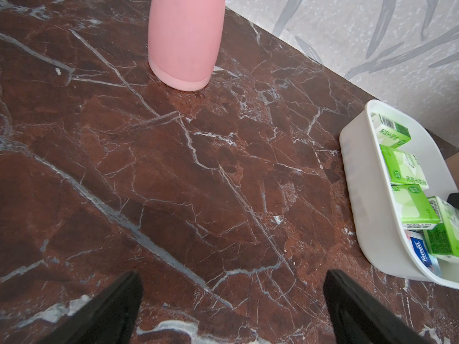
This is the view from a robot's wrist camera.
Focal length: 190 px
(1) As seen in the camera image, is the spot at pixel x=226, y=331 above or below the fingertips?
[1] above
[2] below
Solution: [2] below
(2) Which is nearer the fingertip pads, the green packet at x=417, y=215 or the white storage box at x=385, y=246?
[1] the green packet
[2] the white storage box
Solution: [2] the white storage box
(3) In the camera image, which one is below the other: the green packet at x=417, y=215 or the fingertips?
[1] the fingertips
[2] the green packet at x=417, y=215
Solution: [1] the fingertips
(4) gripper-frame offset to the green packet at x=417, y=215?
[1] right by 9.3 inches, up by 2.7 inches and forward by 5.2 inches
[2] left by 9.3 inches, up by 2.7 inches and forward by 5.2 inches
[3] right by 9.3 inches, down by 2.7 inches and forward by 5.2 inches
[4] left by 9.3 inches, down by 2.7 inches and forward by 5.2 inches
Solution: [3] right by 9.3 inches, down by 2.7 inches and forward by 5.2 inches
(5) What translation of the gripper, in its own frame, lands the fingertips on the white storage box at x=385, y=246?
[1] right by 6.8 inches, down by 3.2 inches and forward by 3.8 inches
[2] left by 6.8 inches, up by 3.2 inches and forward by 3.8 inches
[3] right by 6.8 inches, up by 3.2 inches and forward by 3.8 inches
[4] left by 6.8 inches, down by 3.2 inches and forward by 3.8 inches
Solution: [1] right by 6.8 inches, down by 3.2 inches and forward by 3.8 inches
